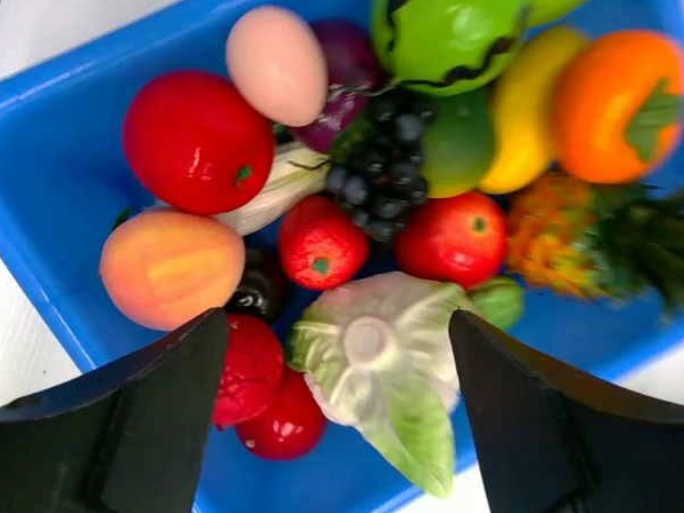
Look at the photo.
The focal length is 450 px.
How much distance separates the camera from the pale lettuce @ (380, 375) (centimeters)? Format: JSON
Answer: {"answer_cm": 26.3}
Can you see whether the point at (572, 408) or the blue bin @ (48, 134) is farther from the camera? Format: JSON
Answer: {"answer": "blue bin @ (48, 134)"}
From the camera, how far is the point at (331, 211) (centimeters)? Format: JSON
Answer: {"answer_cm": 30.6}
How far away does the point at (198, 447) sit from the point where this was shot (centimeters)? Format: JSON
Answer: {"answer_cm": 11.9}
